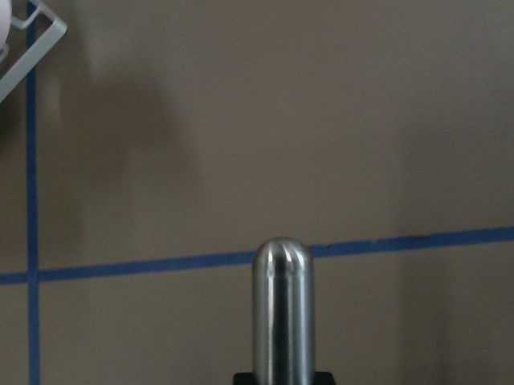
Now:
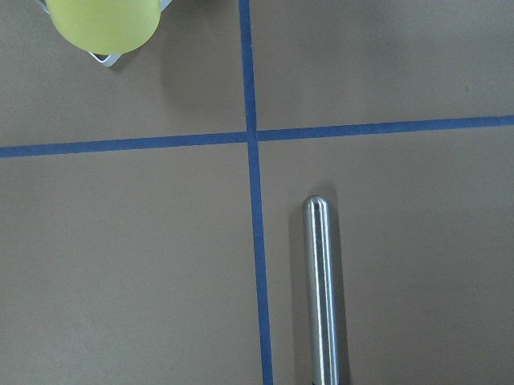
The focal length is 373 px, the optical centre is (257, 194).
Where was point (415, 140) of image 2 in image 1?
[216, 276]
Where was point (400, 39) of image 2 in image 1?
[194, 156]
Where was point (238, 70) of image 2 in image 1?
[22, 204]
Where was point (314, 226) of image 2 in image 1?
out of view
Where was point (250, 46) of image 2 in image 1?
[36, 177]
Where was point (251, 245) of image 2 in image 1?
out of view
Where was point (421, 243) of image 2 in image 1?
out of view
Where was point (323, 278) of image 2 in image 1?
out of view
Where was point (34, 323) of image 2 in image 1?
out of view
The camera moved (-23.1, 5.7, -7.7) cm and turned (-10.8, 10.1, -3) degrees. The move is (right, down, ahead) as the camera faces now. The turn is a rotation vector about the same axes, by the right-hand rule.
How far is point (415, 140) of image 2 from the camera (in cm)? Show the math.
Same point in image 1: (216, 276)
Lens distortion: small
Corrected for the turn = (216, 276) rotated by (10.8, -10.1, 3) degrees = (147, 202)
Disparity in x = 147 - 415 = -268 px
Pixels from centre = 147 - 257 = -110 px
Depth = (focal length · move right - pixels from centre · move ahead) / disparity = (373 · (-23.1) - (-110) · (-7.7)) / (-268) = (-8616.3 - 847) / (-268) = -9463.3 / (-268) = 35.3 cm
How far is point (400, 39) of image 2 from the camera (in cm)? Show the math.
Same point in image 1: (194, 156)
Lens distortion: small
Corrected for the turn = (194, 156) rotated by (10.8, -10.1, 3) degrees = (124, 73)
Disparity in x = 124 - 400 = -276 px
Pixels from centre = 124 - 257 = -133 px
Depth = (focal length · move right - pixels from centre · move ahead) / disparity = (373 · (-23.1) - (-133) · (-7.7)) / (-276) = (-8616.3 - 1024.1) / (-276) = -9640.4 / (-276) = 34.9 cm
